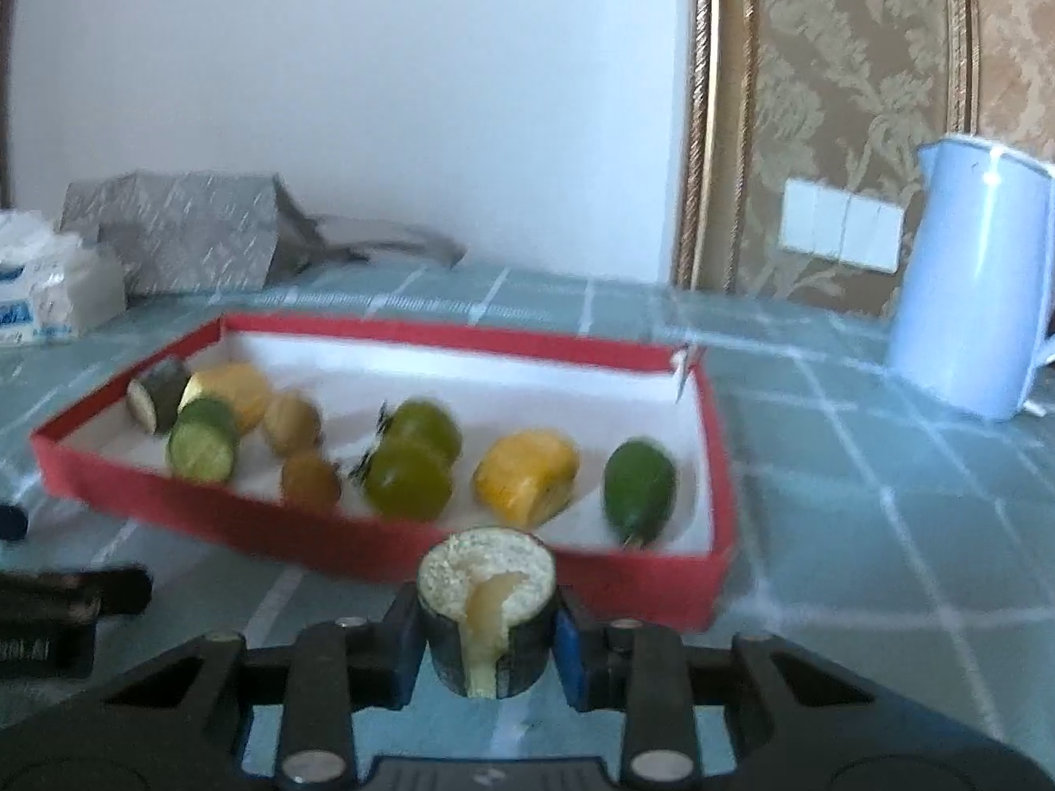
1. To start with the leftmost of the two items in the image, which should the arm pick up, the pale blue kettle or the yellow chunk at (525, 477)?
the yellow chunk
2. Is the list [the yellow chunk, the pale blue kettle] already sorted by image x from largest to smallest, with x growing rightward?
no
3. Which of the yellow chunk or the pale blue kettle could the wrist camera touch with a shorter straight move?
the yellow chunk
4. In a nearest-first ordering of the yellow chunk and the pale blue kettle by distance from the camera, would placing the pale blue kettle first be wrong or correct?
wrong
